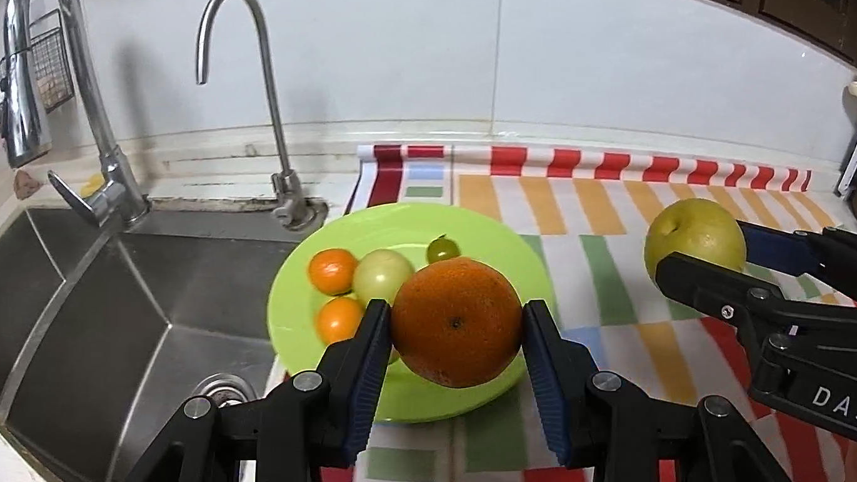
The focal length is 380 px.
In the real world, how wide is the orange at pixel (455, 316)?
3.8 cm
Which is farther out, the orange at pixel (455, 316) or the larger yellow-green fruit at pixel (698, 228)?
the larger yellow-green fruit
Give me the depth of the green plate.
35.7 cm
